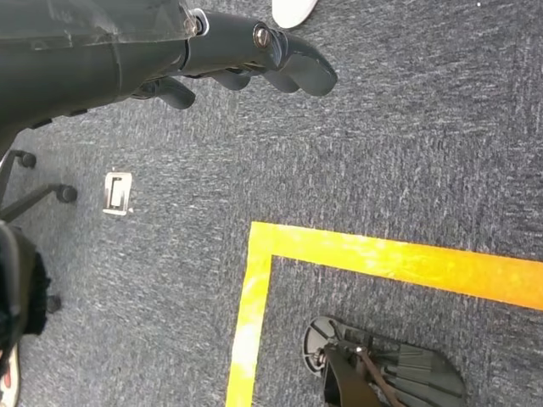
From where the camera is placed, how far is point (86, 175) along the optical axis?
48.4 cm

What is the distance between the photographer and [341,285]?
1.078ft

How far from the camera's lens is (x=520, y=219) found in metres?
0.281

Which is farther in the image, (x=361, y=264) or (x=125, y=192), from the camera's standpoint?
(x=125, y=192)

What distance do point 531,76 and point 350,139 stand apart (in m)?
0.138

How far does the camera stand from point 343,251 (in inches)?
13.04

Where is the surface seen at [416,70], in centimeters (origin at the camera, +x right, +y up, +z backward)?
(12.3, 11.3, -32.2)

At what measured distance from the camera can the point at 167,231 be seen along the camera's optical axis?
0.415 m

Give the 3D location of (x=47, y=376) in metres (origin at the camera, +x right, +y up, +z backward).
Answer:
(-0.307, -0.237, -0.477)

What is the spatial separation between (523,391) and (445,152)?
18.2 cm

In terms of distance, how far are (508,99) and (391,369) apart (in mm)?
228

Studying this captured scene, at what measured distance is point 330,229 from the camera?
339 millimetres

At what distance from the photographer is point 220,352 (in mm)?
372

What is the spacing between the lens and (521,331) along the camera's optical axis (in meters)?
0.273

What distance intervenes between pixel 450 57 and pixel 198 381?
38.5 cm

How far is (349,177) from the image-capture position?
0.336 m

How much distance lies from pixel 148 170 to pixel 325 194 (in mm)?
222

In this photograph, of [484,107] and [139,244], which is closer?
[484,107]

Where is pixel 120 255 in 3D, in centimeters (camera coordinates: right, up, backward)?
(-18.8, -6.5, -44.3)

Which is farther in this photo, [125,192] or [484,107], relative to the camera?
[125,192]

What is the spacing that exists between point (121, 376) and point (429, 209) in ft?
1.261
